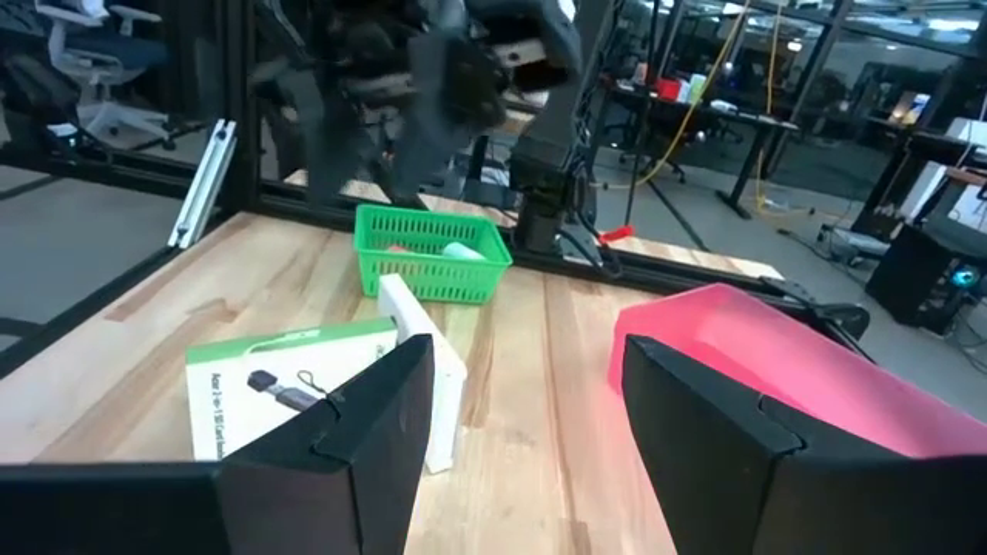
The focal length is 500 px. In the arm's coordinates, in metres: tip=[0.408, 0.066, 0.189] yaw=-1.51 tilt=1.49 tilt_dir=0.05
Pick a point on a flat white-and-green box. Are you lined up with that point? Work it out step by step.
Flat white-and-green box: pixel (293, 392)
Where the gripper would land if lowered vertically: below the image
Error right in the image ~ -0.106 m
Error up in the image ~ 0.143 m
Image right, in the arm's axes = (cos(yaw), sin(yaw)) = (cos(-1.51), sin(-1.51)) = (0.061, -0.998)
Image up, in the arm's axes = (-sin(yaw), cos(yaw)) = (0.998, 0.061)
Move = error right * image right + error up * image up = -0.106 * (0.061, -0.998) + 0.143 * (0.998, 0.061) = (0.136, 0.115) m
New position = tip + move = (0.408, 0.066) + (0.136, 0.115) = (0.544, 0.181) m
Length of the move = sqrt(0.136**2 + 0.115**2) = 0.178 m
Lined up (within 0.02 m)? 0.178 >= 0.02, so no
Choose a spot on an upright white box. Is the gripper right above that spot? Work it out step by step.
Upright white box: pixel (446, 396)
Where the gripper would land if lowered vertically: below the image
Error right in the image ~ -0.016 m
Error up in the image ~ 0.144 m
Image right, in the arm's axes = (cos(yaw), sin(yaw)) = (cos(-1.51), sin(-1.51)) = (0.061, -0.998)
Image up, in the arm's axes = (-sin(yaw), cos(yaw)) = (0.998, 0.061)
Move = error right * image right + error up * image up = -0.016 * (0.061, -0.998) + 0.144 * (0.998, 0.061) = (0.143, 0.025) m
New position = tip + move = (0.408, 0.066) + (0.143, 0.025) = (0.551, 0.091) m
Length of the move = sqrt(0.143**2 + 0.025**2) = 0.145 m
Lined up (within 0.02 m)? 0.145 >= 0.02, so no
